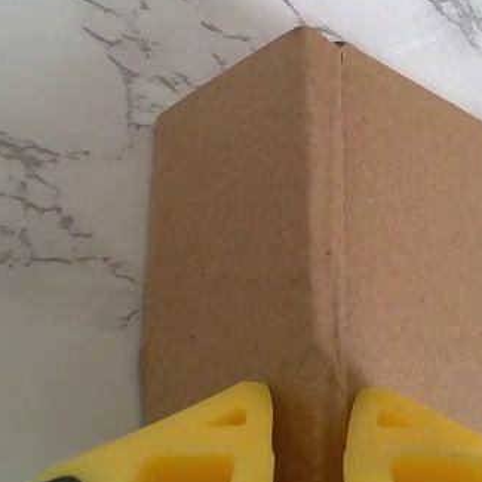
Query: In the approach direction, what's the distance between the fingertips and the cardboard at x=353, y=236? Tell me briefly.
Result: Around 1.5 cm to go.
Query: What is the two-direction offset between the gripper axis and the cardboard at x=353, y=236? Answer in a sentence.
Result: Shift 0.7 cm to the right and 2.7 cm up.
